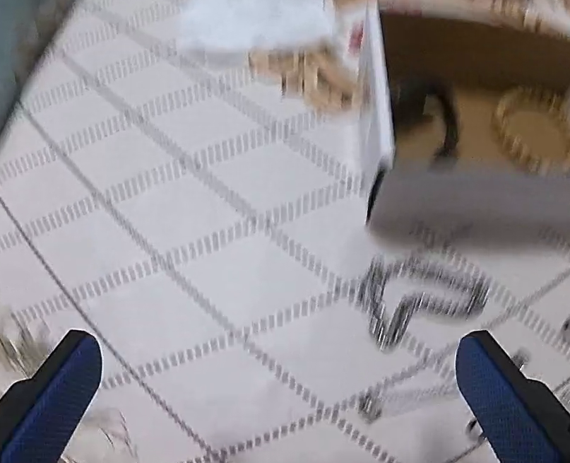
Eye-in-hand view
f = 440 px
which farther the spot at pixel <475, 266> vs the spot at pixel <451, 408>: the spot at pixel <475, 266>
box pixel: <500, 193>
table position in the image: <203, 221>
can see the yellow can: N
